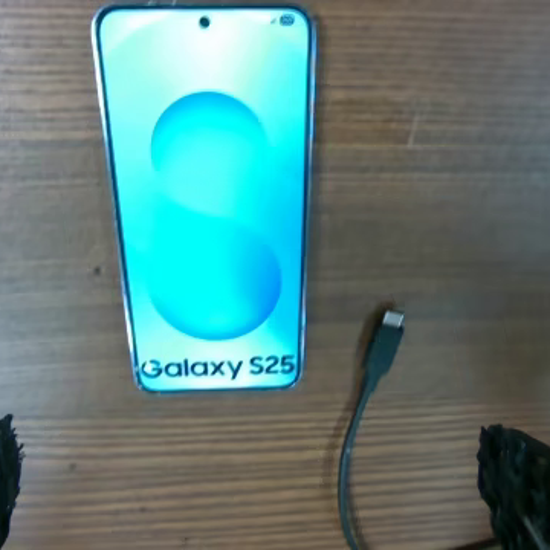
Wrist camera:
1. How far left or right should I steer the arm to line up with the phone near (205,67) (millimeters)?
It comes to 17 mm left.
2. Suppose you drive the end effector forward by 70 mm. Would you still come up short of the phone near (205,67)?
yes
